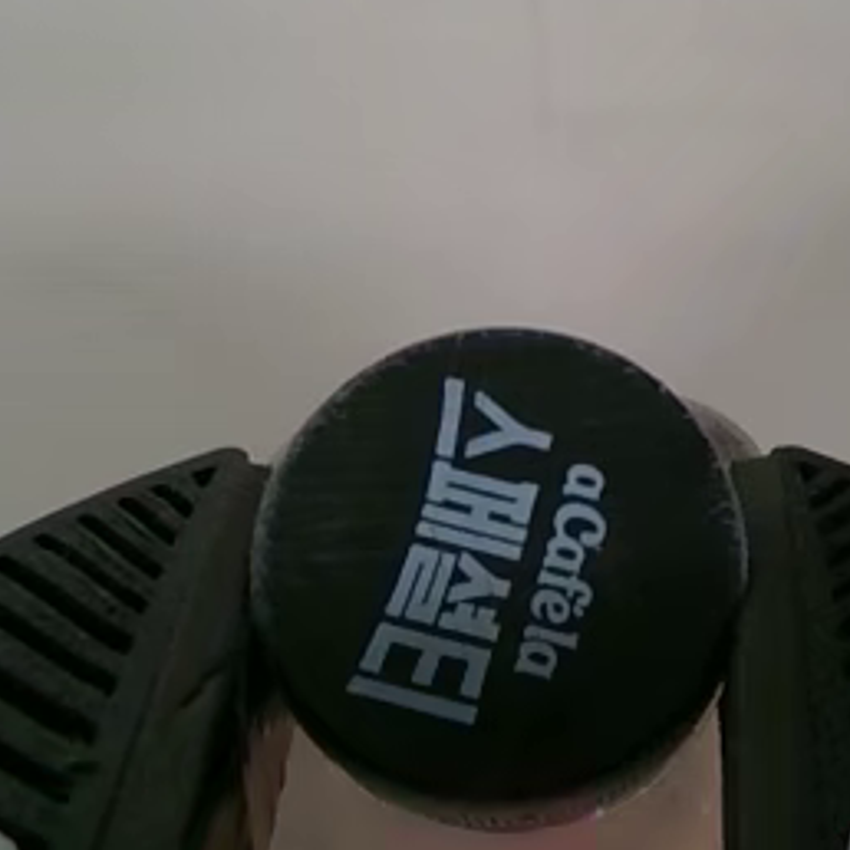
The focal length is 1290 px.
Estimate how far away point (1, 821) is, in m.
0.077
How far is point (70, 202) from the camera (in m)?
0.298
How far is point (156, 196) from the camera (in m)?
0.300
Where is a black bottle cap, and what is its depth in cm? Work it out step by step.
Location: (499, 555)
Edge pixels: (499, 331), (499, 821)
Size in pixels = 821 − 331 = 490 px
True size ≈ 4.0 cm
Distance from the camera = focal length × true size ÷ size in pixels = 1290 × 4.0 ÷ 490 = 10.5 cm
